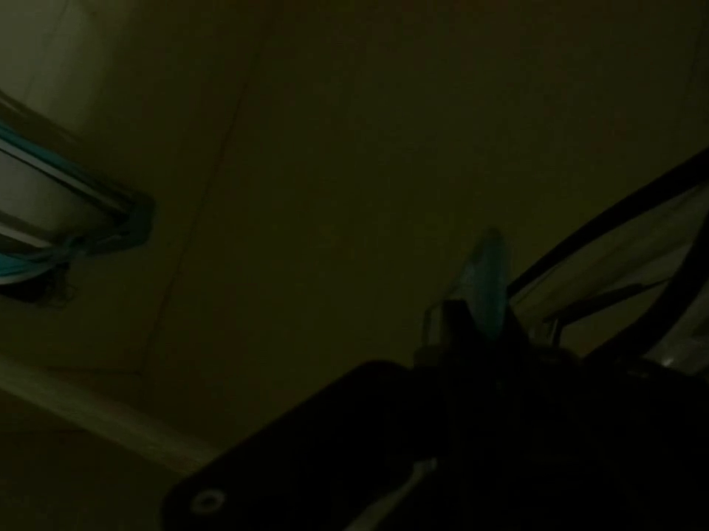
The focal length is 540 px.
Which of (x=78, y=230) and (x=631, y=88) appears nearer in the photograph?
(x=78, y=230)

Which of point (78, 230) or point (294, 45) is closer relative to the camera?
point (78, 230)

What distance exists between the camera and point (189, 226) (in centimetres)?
90.2

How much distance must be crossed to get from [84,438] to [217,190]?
16.40 inches

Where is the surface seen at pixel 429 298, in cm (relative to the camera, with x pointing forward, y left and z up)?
(76.2, -10.6, -4.7)

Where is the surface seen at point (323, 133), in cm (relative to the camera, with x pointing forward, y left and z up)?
(86.8, 4.8, 21.0)

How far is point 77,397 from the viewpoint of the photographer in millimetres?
450

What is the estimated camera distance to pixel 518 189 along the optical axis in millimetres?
749

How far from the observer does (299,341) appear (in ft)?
2.670

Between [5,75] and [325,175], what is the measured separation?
1.371 feet

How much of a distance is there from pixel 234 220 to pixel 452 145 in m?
0.367

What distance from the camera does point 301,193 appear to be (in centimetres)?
86.0

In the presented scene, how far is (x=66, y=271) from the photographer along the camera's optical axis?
2.302ft

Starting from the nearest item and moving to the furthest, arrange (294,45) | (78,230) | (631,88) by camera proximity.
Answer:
(78,230) < (631,88) < (294,45)

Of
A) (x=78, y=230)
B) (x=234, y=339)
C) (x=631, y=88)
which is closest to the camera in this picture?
(x=78, y=230)

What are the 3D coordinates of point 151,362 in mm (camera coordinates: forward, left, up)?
(889, 325, -156)

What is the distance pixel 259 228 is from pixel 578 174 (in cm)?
48.4

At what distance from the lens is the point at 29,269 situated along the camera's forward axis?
0.579 metres

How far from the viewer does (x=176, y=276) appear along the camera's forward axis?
0.906 meters

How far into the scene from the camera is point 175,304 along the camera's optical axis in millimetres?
896

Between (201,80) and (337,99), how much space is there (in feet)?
0.690

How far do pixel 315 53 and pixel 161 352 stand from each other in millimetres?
551
